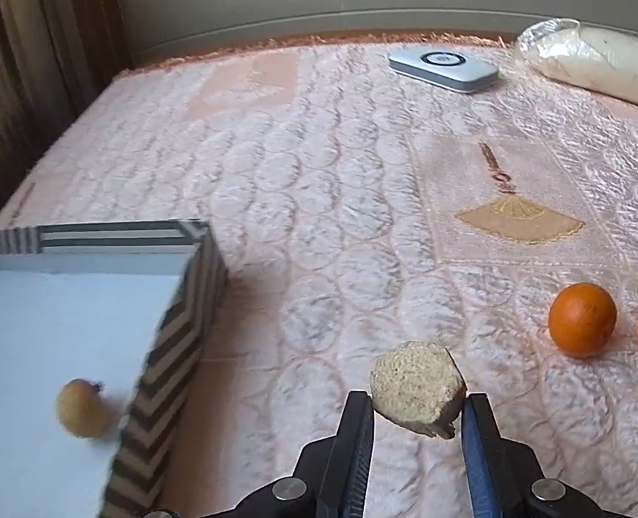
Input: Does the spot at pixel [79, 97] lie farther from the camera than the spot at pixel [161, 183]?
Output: Yes.
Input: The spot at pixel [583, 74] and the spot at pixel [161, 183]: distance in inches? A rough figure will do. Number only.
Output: 15
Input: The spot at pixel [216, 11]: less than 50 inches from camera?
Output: Yes.
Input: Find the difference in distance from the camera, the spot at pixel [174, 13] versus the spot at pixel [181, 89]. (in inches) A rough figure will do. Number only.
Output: 8
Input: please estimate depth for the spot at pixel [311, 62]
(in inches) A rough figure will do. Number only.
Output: 17
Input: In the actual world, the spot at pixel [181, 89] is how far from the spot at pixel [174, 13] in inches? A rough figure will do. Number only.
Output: 13
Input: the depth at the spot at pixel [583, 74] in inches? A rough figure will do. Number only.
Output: 13
